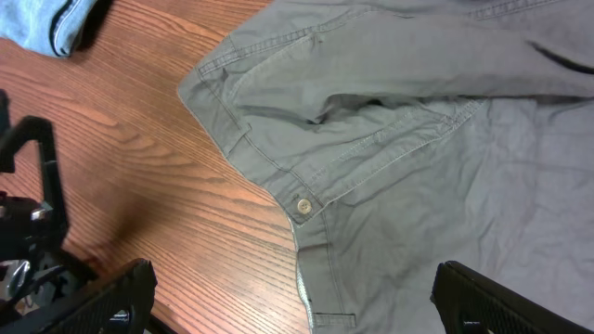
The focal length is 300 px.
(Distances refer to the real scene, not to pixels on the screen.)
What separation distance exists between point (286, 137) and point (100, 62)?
308 millimetres

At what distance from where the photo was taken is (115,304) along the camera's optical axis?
0.07 metres

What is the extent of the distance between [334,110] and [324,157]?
49 mm

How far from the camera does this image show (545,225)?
27.1 cm

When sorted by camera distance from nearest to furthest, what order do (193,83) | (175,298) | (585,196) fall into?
(585,196)
(193,83)
(175,298)

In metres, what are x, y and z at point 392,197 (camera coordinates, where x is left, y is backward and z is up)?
(-0.098, -0.302, -0.031)

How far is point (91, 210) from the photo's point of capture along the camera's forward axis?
0.42 metres

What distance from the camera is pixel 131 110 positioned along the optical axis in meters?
0.41

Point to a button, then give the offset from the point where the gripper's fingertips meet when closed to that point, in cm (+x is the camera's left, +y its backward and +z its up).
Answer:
(303, 206), offset (-1.0, -22.4, -0.8)

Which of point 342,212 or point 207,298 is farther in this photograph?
point 207,298

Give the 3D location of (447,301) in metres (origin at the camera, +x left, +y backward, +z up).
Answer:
(-0.045, -0.088, -0.040)

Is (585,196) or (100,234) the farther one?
(100,234)

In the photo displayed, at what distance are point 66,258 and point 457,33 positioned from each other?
0.55 m

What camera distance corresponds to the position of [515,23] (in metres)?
0.28

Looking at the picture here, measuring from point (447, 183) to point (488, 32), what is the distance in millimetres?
138

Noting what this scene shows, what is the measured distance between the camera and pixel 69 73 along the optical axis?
441 millimetres

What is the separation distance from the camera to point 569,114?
0.27 meters

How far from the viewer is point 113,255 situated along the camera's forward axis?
410 millimetres
